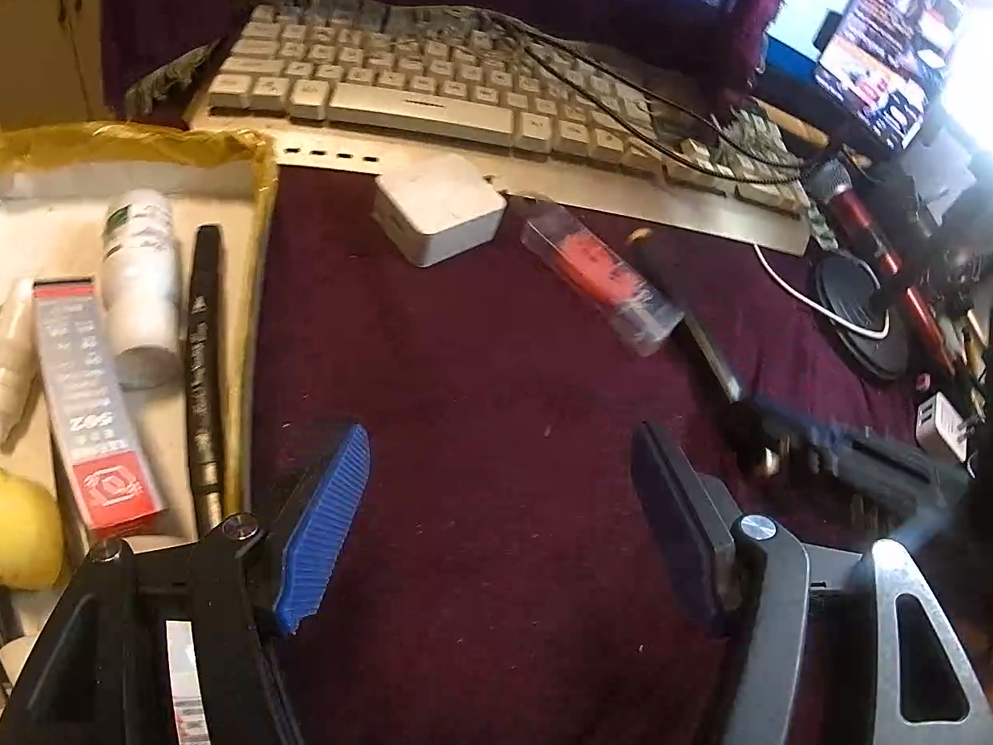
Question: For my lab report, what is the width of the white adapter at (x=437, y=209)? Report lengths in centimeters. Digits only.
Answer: 5.5

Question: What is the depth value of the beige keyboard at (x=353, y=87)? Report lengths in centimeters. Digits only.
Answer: 24.9

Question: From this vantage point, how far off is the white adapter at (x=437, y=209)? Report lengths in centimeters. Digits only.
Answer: 21.4

